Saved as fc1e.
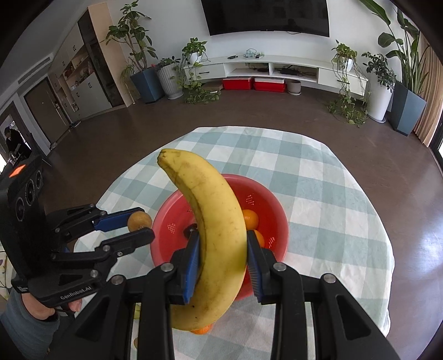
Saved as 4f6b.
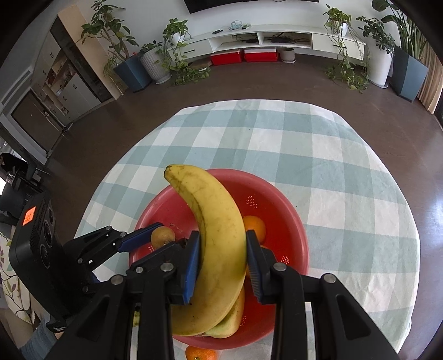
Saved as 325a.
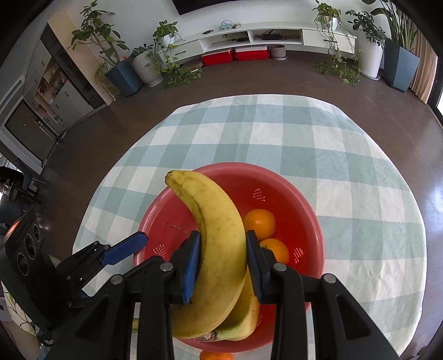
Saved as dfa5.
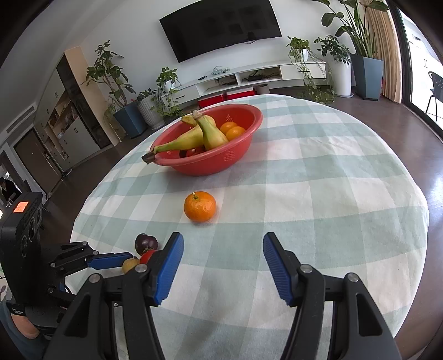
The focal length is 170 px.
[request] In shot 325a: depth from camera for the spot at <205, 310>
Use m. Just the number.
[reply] 0.085
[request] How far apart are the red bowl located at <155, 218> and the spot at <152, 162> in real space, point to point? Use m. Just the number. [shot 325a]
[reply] 0.158
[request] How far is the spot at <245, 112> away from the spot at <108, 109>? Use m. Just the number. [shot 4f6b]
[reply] 2.863
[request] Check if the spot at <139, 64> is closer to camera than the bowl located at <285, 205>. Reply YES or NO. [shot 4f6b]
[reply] NO
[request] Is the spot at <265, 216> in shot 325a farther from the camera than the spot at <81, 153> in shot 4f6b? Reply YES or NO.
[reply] NO
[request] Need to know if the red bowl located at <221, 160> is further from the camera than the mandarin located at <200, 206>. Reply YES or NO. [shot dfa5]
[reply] YES
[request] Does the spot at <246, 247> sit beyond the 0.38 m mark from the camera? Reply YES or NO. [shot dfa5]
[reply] NO
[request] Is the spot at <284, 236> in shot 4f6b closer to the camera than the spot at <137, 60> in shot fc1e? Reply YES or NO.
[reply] YES
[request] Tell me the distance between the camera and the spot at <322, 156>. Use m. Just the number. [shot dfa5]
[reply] 0.210
